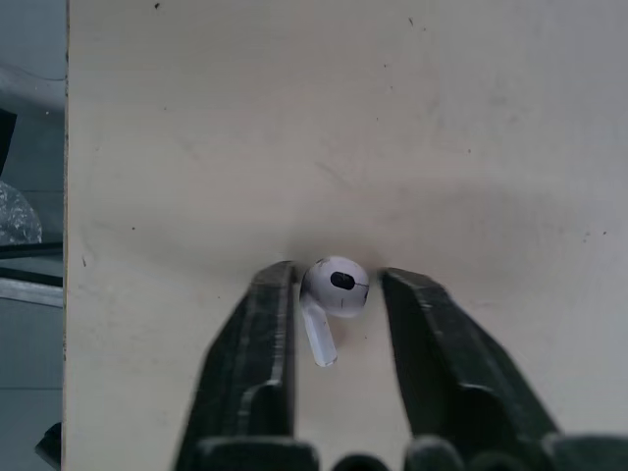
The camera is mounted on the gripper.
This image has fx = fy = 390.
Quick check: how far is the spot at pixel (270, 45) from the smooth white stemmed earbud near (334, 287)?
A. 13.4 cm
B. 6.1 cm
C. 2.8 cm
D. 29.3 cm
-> B
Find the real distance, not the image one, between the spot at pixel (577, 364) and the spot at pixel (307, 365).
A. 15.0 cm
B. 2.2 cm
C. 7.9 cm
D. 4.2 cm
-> C
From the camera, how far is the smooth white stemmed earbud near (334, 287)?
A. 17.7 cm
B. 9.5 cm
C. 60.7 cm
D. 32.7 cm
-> B
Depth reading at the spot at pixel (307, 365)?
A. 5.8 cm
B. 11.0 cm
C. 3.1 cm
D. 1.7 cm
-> B
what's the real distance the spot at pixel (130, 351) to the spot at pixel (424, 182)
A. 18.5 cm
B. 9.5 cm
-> B
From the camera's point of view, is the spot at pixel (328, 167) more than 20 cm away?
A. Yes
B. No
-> B
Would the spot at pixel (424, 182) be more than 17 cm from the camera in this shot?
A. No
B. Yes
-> A
